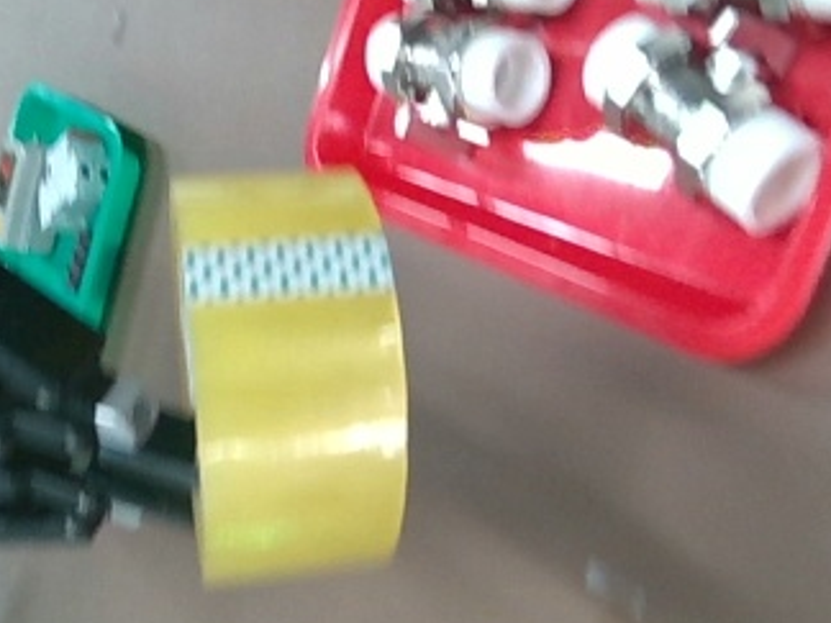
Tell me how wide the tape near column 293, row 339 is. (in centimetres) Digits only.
5.7
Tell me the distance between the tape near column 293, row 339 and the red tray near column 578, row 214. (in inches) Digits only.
9.7
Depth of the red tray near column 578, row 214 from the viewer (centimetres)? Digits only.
46.9
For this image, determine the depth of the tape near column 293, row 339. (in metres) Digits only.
0.260
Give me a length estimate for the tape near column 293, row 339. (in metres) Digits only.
0.115
